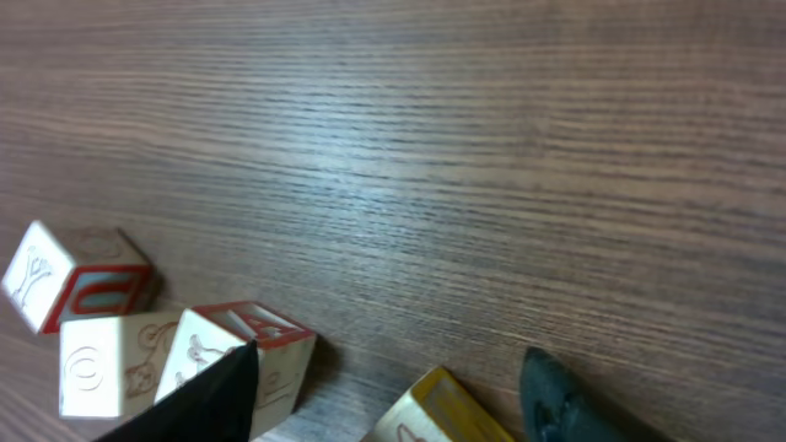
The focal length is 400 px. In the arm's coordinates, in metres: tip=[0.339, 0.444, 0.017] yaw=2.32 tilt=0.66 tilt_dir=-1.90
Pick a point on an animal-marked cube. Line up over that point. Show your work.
Animal-marked cube: pixel (77, 275)
Going straight down, the gripper lands at: (417, 349)
Offset right in the picture ≈ -0.114 m
Offset up in the picture ≈ 0.021 m
Picture right, in the arm's axes = (cos(yaw), sin(yaw)) = (cos(2.32), sin(2.32)) = (-0.681, 0.732)
Picture up, in the arm's axes = (-sin(yaw), cos(yaw)) = (-0.732, -0.681)
Move = offset right × picture right + offset up × picture up = -0.114 × (-0.681, 0.732) + 0.021 × (-0.732, -0.681) = (0.062, -0.098) m
Target = tip + move = (0.339, 0.444) + (0.062, -0.098) = (0.401, 0.346) m
Length of the move = √(0.062² + (-0.098)²) = 0.116 m
Lined up already (within 0.02 m)? 0.116 ≥ 0.02, so no
